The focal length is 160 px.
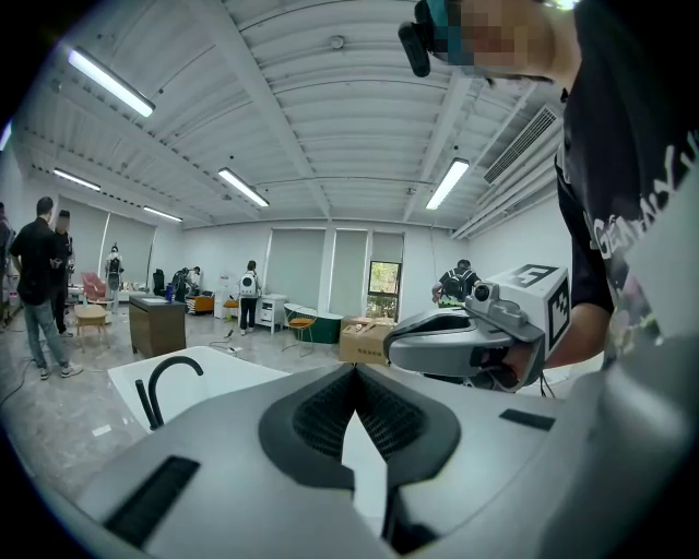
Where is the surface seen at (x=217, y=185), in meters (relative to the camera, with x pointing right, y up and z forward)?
(-2.645, 1.907, 2.533)

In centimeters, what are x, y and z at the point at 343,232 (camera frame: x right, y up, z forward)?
(-15.1, 122.1, 413.0)

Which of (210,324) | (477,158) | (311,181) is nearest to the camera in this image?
(477,158)

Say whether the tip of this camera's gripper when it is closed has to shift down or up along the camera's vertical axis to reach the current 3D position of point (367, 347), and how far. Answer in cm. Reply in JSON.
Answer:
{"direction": "down", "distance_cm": 100.2}

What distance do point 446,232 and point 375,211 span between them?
6.107 feet

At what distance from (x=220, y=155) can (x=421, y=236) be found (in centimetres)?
438.6

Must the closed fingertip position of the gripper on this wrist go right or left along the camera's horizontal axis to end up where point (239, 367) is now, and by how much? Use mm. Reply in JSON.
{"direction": "left", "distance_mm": 758}

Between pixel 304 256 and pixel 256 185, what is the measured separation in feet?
6.72

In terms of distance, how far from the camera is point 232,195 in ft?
9.69

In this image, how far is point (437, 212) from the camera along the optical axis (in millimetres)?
3282

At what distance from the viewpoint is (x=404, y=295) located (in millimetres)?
3827

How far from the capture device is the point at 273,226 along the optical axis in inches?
165.84

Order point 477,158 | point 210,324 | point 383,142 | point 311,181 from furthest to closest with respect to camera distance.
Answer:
point 210,324
point 311,181
point 383,142
point 477,158

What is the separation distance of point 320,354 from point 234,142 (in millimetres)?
3629

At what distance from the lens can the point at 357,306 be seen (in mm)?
3980

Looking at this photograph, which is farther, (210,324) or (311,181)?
(210,324)

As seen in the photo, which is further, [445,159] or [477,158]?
[445,159]

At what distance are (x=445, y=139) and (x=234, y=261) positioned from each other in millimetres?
5396

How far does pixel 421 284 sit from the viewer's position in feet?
12.36

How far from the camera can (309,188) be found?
2653 mm

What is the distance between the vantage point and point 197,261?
441.1cm

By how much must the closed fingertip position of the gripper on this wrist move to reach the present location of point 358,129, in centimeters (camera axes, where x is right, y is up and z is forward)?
(10.5, 185.7, 146.4)

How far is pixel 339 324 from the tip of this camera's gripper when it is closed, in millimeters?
3361

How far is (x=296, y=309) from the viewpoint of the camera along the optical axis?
3.35m

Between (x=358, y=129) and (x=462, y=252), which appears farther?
(x=462, y=252)

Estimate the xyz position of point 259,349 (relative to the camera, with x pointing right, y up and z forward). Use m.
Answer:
(-1.570, -1.232, 2.550)

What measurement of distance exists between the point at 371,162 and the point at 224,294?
468.6 cm
